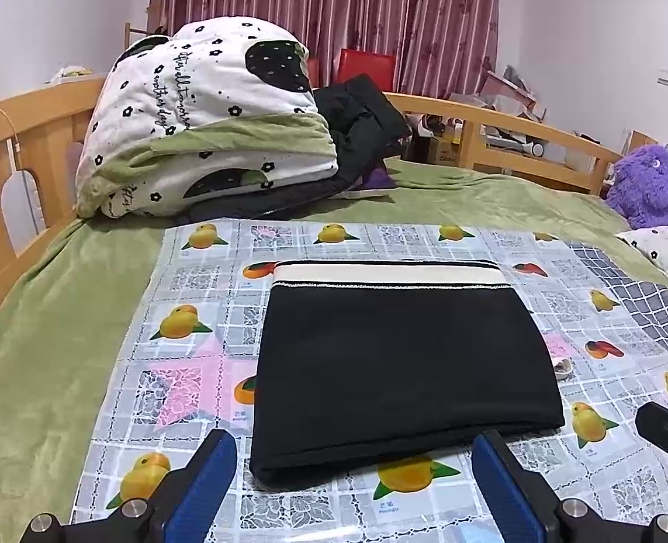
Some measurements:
From the camera's point of view, which is nearer: the spot at (316, 323) or the black pants at (395, 366)?
Answer: black pants at (395, 366)
What's the depth of the folded flowered quilt at (208, 121) in this frame? Report lengths in centimetres. Digits only.
Answer: 66.0
Find the distance between the spot at (627, 397) and the camera. Report lengths in centimetres. Digits only.
Answer: 35.5
depth from camera for the spot at (464, 111)
Report lengths in centimetres. Digits only.
Answer: 109.4
I need to know: is the spot at (296, 479) nearer the camera than the spot at (362, 315) is?
Answer: yes
Let me know the depth of the spot at (65, 509). Report lengths in centimetres. Digits only.
Answer: 21.1
Could you estimate how far the spot at (356, 57) is from the camera? Report lengths in centimetres. Digits only.
Answer: 204.0
